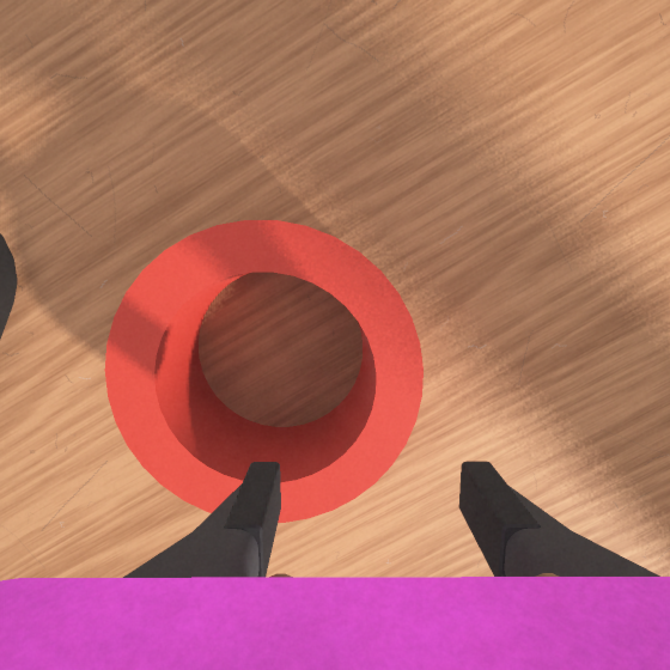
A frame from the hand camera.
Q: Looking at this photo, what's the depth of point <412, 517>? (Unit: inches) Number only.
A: 8.0
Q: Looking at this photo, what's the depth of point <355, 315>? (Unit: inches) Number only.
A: 5.2
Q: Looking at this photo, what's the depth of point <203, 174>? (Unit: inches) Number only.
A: 6.6
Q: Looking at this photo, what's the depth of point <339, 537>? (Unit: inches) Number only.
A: 8.0
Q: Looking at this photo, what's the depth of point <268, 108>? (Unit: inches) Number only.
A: 6.4
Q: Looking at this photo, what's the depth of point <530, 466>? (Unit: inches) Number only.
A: 7.8
